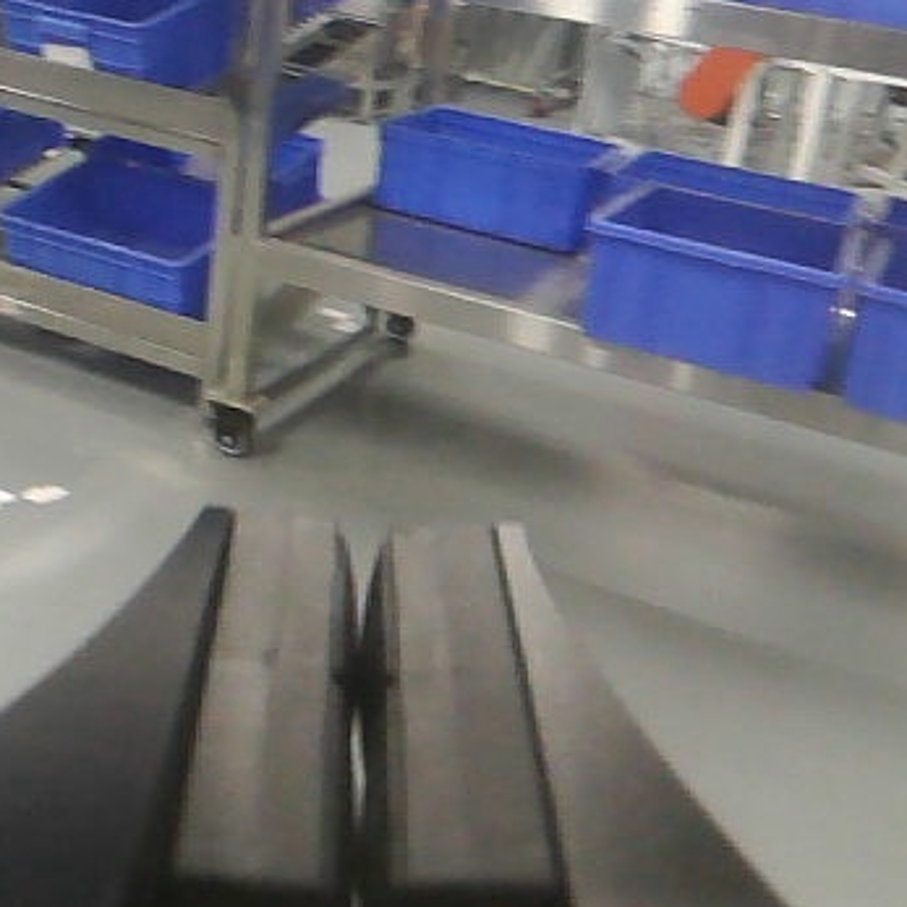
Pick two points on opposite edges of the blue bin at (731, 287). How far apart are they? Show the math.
Actual size ≈ 32.4 cm
Edge pixels: (592, 258), (835, 310)
Size in pixels = sqrt((835 - 592)^2 + (310 - 258)^2) = 249 px
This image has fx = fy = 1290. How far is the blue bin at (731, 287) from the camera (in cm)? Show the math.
Depth = focal length * actual size / size in pixels = 1290 * 32.4 / 249 = 167.9 cm
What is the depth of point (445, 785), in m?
0.078
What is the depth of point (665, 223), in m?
2.094
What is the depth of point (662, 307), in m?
1.795
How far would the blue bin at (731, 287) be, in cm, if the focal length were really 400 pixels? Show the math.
Depth = focal length * actual size / size in pixels = 400 * 32.4 / 249 = 52.0 cm
